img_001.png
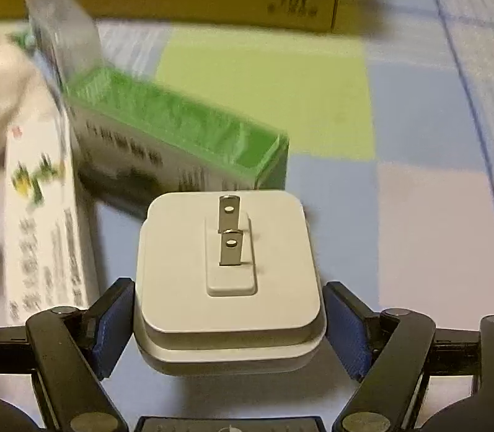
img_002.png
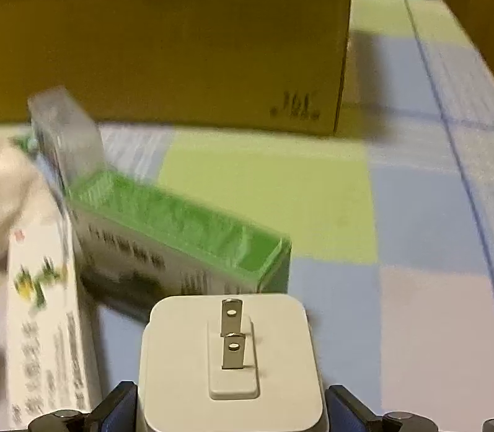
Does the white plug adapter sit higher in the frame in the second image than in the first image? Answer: no
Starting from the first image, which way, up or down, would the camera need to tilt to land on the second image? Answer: up
